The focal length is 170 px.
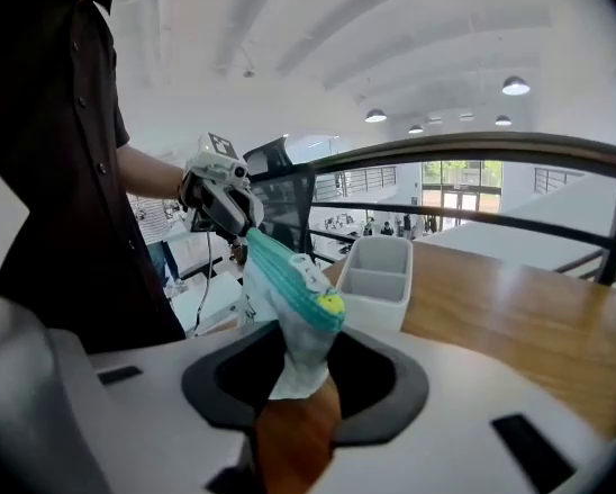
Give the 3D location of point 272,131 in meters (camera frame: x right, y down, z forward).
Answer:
(-0.904, -2.941, 3.720)

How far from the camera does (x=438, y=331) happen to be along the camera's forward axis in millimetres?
185

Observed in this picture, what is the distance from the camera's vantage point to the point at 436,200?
574.9 centimetres

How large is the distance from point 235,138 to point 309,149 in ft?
9.608

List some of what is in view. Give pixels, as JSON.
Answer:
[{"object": "pouch", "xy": [291, 290]}]

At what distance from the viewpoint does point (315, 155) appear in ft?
18.485

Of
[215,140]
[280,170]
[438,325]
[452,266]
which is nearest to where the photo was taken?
[438,325]

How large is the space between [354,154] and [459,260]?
1.691ft

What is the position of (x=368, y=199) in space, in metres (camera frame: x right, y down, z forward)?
(2.247, -1.747, 5.969)

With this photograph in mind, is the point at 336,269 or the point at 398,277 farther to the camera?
the point at 336,269

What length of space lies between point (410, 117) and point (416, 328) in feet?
23.252

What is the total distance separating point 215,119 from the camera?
2.840 meters

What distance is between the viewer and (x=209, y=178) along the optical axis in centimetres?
21.3

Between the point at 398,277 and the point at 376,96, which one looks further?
the point at 376,96

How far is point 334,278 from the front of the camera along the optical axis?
0.354 metres

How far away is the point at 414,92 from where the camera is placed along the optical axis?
3216 mm

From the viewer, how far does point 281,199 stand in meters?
0.794

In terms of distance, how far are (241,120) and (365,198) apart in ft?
15.553
